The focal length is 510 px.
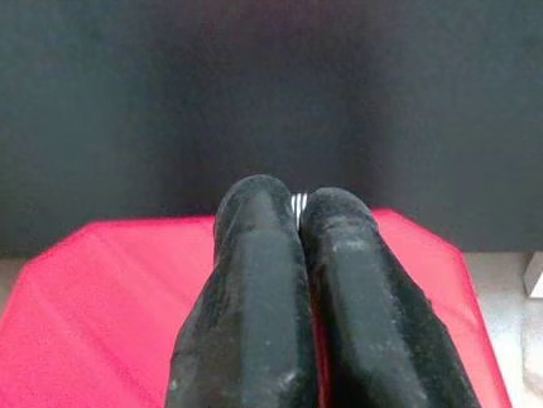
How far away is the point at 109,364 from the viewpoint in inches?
9.59

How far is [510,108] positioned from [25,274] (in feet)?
1.228

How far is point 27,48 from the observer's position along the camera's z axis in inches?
15.56

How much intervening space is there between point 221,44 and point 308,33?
0.065 meters

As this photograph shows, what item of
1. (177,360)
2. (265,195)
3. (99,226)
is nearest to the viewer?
(177,360)

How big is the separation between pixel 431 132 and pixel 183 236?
0.242 meters

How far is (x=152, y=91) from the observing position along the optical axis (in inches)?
16.43

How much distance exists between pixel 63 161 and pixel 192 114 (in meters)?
0.137

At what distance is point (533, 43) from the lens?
14.71 inches

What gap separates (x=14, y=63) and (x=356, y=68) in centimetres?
26.7

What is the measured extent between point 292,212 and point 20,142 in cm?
44.6

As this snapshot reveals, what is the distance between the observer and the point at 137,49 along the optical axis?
15.42 inches

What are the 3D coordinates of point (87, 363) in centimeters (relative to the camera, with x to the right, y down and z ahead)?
(-8.8, 7.6, 24.5)

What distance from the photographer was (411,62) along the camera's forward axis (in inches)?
15.35

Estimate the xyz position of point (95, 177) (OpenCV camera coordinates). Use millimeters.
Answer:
(-166, -25, 487)

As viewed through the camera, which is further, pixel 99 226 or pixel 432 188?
pixel 432 188

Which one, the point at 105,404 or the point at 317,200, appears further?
the point at 105,404

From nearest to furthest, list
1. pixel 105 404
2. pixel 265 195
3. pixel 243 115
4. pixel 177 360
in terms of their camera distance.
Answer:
1. pixel 177 360
2. pixel 265 195
3. pixel 105 404
4. pixel 243 115

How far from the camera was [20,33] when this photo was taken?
387 mm

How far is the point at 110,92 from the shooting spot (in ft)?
1.379

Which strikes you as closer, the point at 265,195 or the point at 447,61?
the point at 265,195

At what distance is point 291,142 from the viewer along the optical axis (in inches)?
17.61

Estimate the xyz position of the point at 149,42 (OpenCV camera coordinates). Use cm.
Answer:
(-9.1, -12.1, 38.7)
